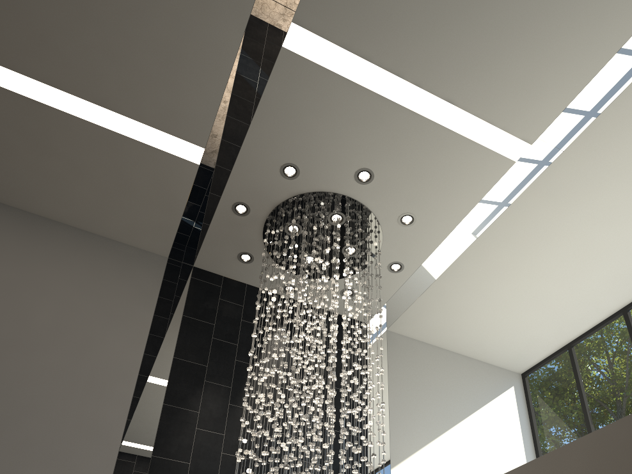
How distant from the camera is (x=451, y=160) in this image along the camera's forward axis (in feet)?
17.8

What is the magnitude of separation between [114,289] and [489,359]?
5.07 metres

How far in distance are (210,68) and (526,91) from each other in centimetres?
259

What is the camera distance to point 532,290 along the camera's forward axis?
21.7 ft

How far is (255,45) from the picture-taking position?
480 centimetres

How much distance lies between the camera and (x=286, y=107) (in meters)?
5.14

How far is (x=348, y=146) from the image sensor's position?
5.38 meters

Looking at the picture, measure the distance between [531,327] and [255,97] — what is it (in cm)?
451

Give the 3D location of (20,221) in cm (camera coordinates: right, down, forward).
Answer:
(-310, -15, 601)

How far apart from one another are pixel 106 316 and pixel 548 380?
576 cm

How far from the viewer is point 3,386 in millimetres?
4758

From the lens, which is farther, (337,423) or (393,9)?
(337,423)

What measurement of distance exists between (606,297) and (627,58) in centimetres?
301

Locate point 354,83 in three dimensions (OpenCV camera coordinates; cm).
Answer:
(31, -122, 497)

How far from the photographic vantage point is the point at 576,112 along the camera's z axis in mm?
5046

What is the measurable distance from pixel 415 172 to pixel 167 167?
2.38m

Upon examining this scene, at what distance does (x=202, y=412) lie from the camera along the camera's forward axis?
5.38 metres

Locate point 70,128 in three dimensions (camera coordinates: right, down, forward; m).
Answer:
(-2.23, -0.95, 5.39)

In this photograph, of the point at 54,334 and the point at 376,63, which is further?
the point at 54,334

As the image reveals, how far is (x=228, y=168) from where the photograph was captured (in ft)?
18.4

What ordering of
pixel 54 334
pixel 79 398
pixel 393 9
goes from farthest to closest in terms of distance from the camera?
pixel 54 334 > pixel 79 398 > pixel 393 9

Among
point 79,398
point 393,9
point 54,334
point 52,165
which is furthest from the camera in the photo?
point 52,165

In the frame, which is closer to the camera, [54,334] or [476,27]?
[476,27]
